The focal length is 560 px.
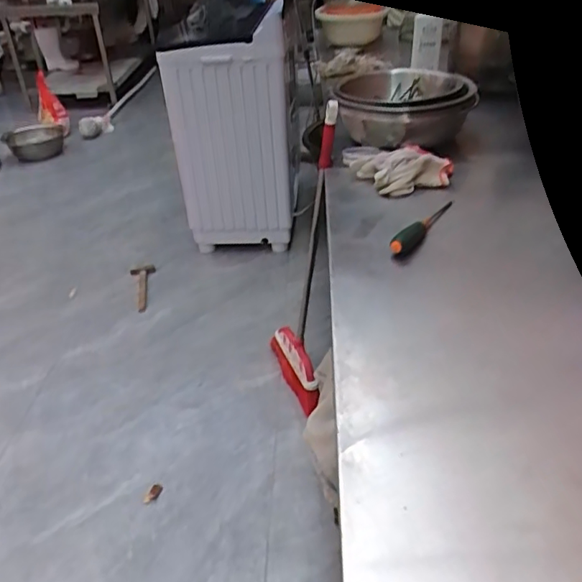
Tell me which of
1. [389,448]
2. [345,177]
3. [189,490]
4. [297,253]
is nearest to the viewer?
[389,448]

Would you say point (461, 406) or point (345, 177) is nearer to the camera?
point (461, 406)

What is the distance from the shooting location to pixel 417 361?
71.4 cm

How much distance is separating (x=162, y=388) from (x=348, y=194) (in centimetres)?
111.8

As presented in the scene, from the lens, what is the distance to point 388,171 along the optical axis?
1.152 m

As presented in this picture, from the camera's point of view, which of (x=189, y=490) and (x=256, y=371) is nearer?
(x=189, y=490)

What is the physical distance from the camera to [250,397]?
1.924 metres

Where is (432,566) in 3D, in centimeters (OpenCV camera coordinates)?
(12.4, 24.2, 49.1)

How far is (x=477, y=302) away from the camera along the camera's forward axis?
32.28 inches

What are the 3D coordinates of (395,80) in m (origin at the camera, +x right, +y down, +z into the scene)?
(0.269, -0.542, 1.434)

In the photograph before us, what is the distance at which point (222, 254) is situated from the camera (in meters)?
2.703

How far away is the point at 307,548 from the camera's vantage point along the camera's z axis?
4.757 ft

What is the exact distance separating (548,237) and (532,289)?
180 millimetres

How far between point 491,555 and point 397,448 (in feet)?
0.453

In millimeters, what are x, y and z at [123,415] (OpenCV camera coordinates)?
(-555, 414, 1852)

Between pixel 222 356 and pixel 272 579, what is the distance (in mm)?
908

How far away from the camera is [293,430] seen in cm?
177.1

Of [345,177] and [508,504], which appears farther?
[345,177]

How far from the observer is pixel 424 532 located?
517mm

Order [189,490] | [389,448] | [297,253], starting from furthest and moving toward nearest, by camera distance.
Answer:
1. [297,253]
2. [189,490]
3. [389,448]

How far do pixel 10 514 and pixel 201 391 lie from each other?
0.686 metres

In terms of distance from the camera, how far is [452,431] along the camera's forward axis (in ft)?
2.007

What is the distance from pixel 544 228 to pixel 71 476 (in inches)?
59.29
